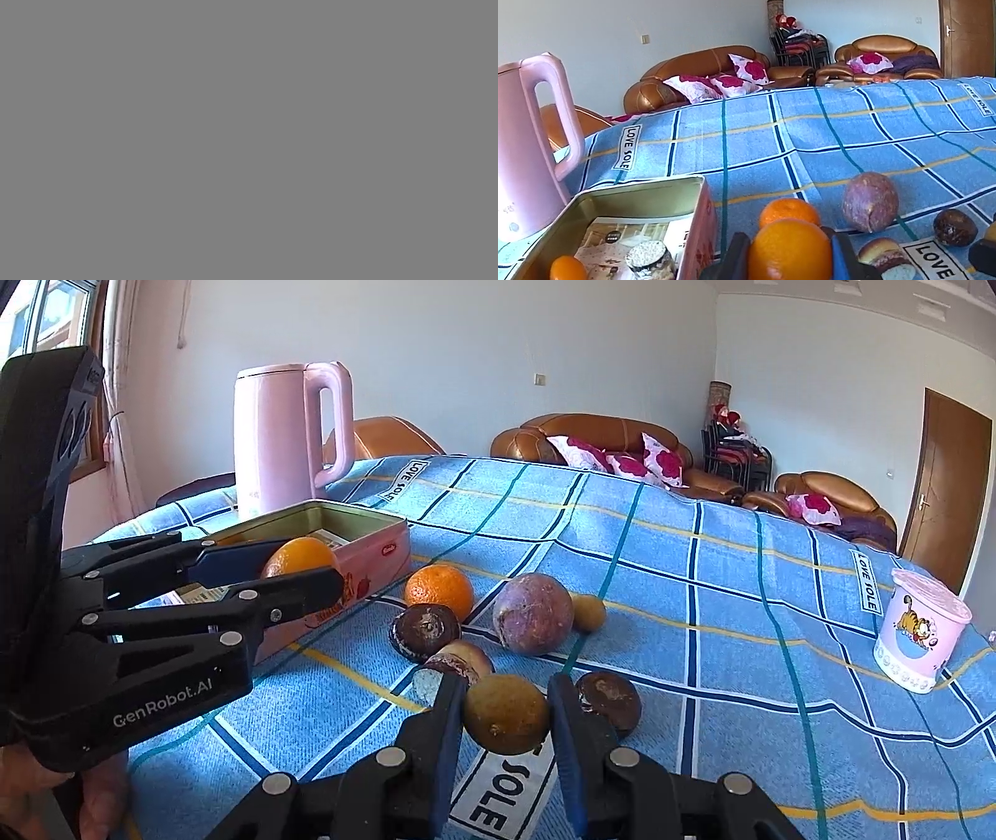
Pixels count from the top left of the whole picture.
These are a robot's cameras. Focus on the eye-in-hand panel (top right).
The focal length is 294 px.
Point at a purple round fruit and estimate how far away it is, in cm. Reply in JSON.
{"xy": [868, 202], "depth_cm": 21.4}
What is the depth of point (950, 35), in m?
3.474
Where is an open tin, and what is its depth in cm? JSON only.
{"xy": [645, 191], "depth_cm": 26.5}
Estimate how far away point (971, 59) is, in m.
3.490
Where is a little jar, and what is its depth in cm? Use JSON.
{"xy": [652, 267], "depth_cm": 17.8}
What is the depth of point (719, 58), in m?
2.969
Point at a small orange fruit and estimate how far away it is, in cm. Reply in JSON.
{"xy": [567, 276], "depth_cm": 16.8}
